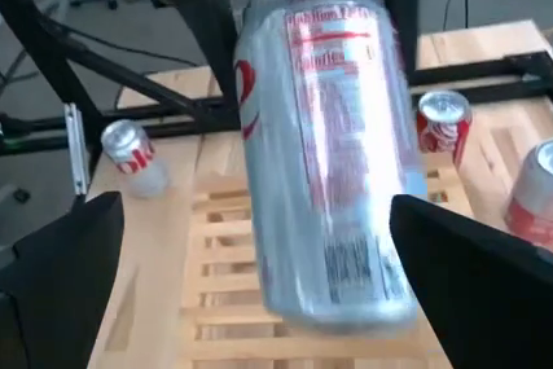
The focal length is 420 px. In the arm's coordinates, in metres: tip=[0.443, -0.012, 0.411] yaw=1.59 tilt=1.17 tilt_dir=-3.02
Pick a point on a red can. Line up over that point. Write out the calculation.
Red can: at (443, 115)
Where the gripper would land: (291, 287)
Gap right in the picture ≈ 0.178 m
Gap up in the picture ≈ 0.300 m
Picture right, in the arm's axes = (cos(yaw), sin(yaw)) = (cos(1.59), sin(1.59)) = (-0.019, 1.000)
Picture up, in the arm's axes = (-sin(yaw), cos(yaw)) = (-1.000, -0.019)
Move = gap right × picture right + gap up × picture up = 0.178 × (-0.019, 1.000) + 0.300 × (-1.000, -0.019) = (-0.303, 0.172) m
New position = tip + move = (0.443, -0.012) + (-0.303, 0.172) = (0.140, 0.160) m
Length of the move = √((-0.303)² + 0.172²) = 0.348 m
Lined up before moving (within 0.02 m)? 0.348 ≥ 0.02, so no
